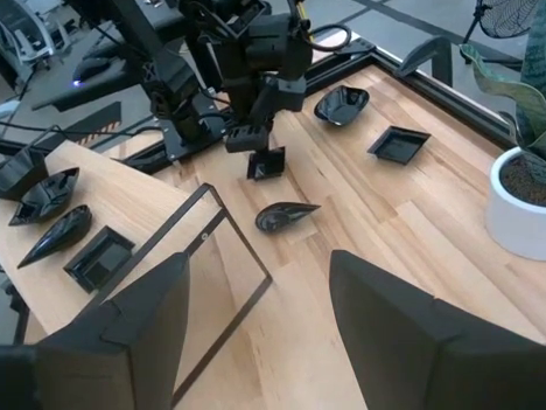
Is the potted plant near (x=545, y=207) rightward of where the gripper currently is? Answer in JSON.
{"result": true}
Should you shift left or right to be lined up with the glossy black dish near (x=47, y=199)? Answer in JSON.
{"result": "left"}
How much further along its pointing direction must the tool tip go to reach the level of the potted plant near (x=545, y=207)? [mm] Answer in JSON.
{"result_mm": 214}
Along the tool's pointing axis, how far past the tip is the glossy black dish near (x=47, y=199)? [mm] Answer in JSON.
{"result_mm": 358}
